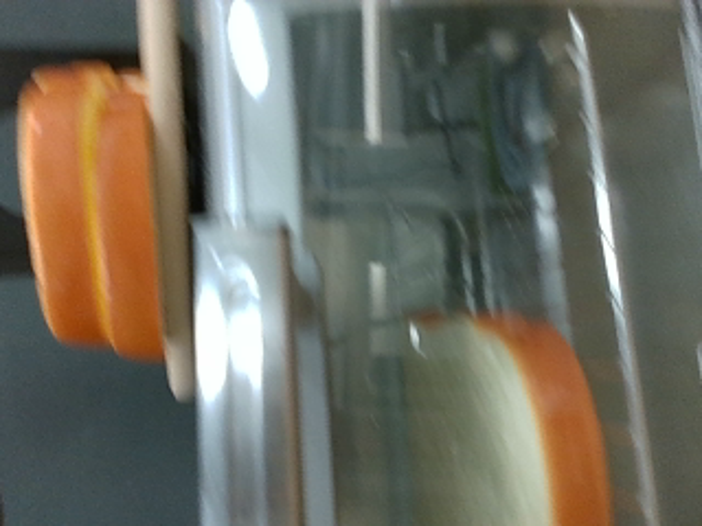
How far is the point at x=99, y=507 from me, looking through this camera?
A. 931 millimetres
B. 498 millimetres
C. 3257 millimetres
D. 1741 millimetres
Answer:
B
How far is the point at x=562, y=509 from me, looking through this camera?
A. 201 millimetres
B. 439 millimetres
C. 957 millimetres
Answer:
A
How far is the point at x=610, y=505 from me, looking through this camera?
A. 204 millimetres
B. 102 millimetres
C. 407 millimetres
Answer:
A
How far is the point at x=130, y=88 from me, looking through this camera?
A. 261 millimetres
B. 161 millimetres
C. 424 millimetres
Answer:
A
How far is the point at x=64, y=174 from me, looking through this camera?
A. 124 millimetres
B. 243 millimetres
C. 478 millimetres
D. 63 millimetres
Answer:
B
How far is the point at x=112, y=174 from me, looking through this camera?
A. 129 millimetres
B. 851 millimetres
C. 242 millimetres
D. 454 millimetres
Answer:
C
